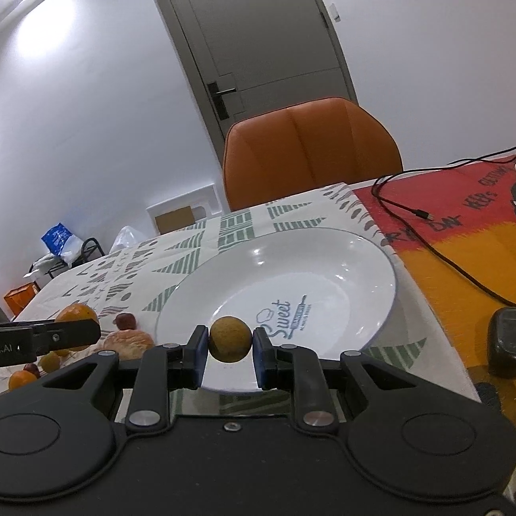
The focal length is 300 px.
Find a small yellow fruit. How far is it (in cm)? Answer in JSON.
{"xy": [229, 337], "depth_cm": 12.8}
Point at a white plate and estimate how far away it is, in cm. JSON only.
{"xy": [319, 289], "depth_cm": 27.2}
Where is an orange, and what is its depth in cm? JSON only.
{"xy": [22, 377], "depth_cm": 25.4}
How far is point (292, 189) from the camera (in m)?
0.755
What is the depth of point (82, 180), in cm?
176.6
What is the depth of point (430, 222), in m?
0.314
